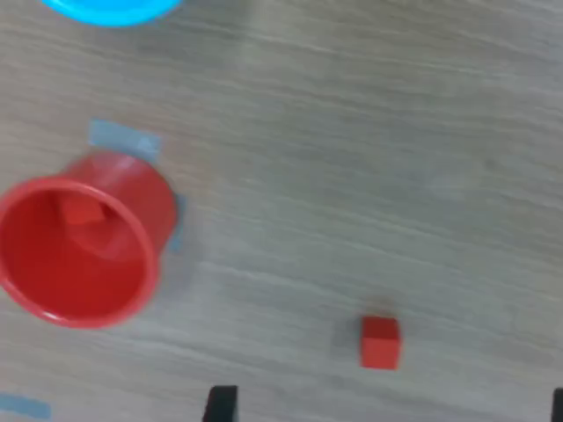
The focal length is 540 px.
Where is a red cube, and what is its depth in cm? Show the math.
Pixel: (380, 331)
Edges: (379, 368), (382, 317)
Span in the image = sqrt((382 - 379)^2 + (368 - 317)^2) = 51 px
Real span: about 3.5 cm
Distance from the camera = focal length * real span / span in the image = 540 * 3.5 / 51 = 37.1 cm
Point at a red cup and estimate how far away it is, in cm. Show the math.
Pixel: (86, 229)
Edges: (88, 155), (88, 327)
Span in the image = 327 - 155 = 172 px
Real span: about 10.5 cm
Distance from the camera = focal length * real span / span in the image = 540 * 10.5 / 172 = 33.0 cm
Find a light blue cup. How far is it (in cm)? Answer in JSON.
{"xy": [97, 12], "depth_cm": 23.7}
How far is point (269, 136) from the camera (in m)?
0.33
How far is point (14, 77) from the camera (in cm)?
32.9
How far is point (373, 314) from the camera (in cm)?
38.3
